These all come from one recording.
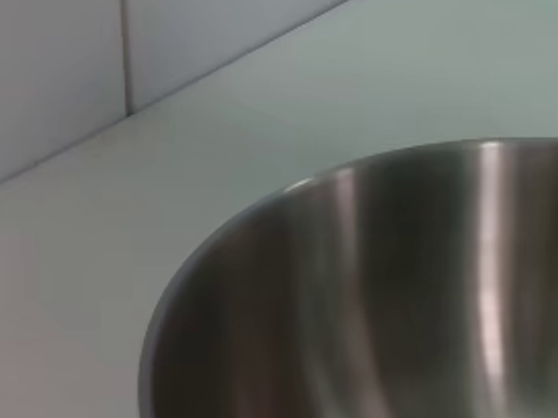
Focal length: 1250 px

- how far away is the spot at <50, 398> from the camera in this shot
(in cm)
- Approximately 42.1 cm.
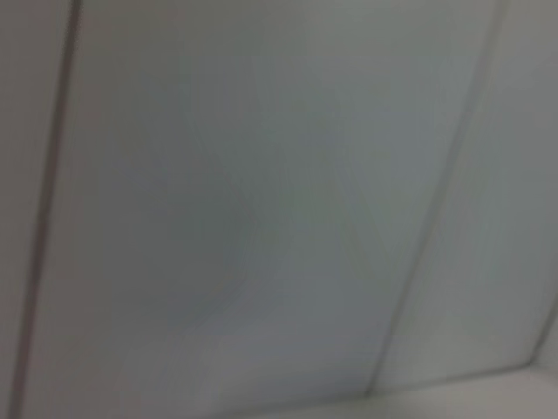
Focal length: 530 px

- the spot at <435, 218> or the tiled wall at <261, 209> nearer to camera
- The tiled wall at <261, 209>.
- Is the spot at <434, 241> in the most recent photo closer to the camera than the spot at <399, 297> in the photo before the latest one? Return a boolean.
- False
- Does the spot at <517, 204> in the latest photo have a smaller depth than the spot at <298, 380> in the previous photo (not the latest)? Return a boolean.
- False
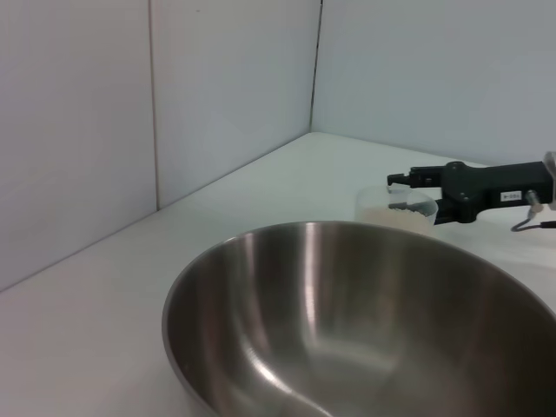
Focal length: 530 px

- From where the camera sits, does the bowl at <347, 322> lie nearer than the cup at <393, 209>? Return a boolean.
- True
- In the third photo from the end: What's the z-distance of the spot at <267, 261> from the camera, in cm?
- Approximately 34.6 cm.
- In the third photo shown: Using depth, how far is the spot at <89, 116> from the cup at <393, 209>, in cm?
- Approximately 28.2 cm.
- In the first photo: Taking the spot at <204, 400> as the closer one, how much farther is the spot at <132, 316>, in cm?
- Approximately 14.1 cm.
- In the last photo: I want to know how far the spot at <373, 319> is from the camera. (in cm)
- Approximately 39.0 cm.
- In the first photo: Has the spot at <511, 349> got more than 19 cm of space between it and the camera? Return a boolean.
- True
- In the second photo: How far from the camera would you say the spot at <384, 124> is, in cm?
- Approximately 50.1 cm.
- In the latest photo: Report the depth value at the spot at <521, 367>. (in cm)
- Approximately 31.6 cm.
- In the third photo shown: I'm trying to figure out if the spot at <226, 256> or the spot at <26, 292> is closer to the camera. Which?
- The spot at <226, 256>.
